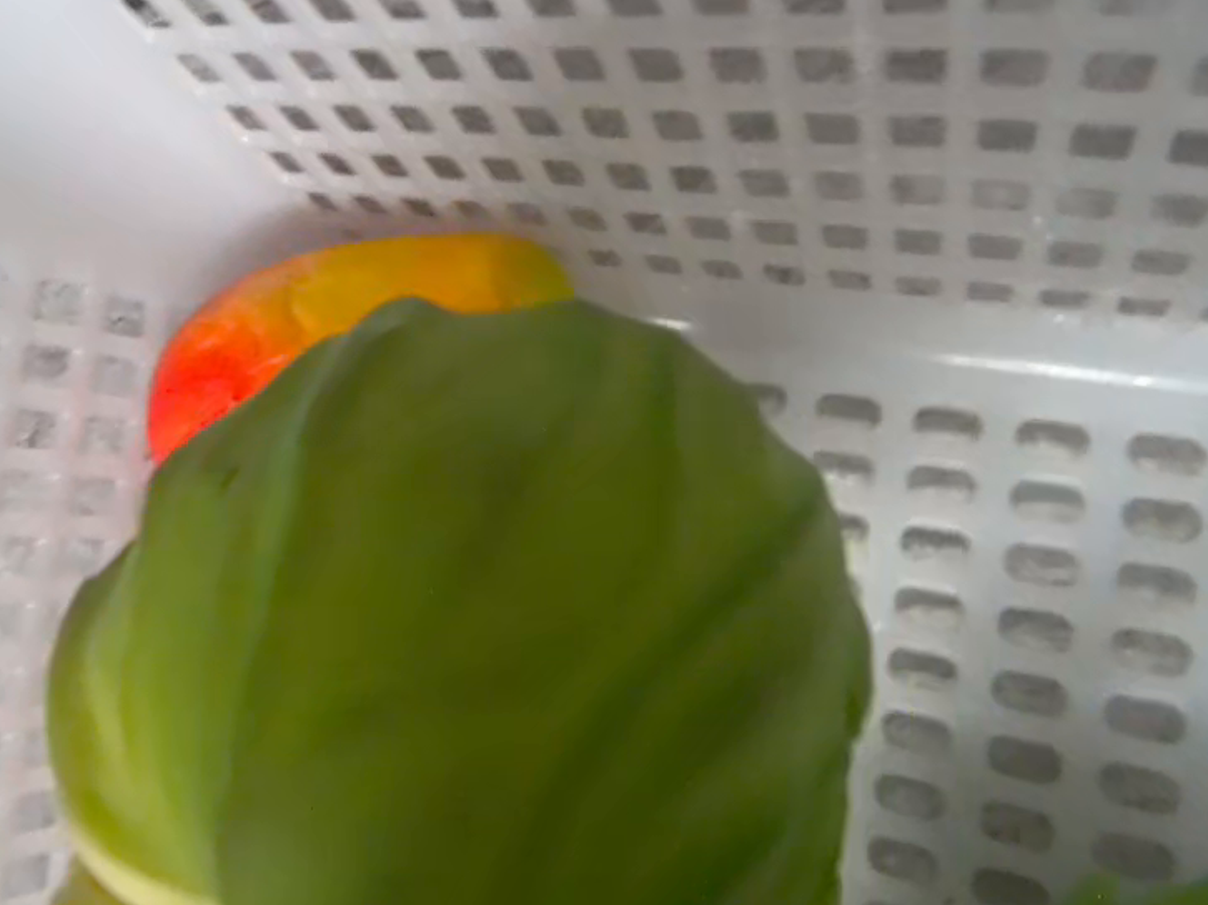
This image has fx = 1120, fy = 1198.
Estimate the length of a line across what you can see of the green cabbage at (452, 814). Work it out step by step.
Physical span ≈ 5.7 cm
Opposite edges: (69, 814), (844, 814)
Apparent span = 844 − 69 = 775 px
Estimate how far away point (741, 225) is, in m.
0.17
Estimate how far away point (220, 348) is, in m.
0.19
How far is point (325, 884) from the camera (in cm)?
6.9
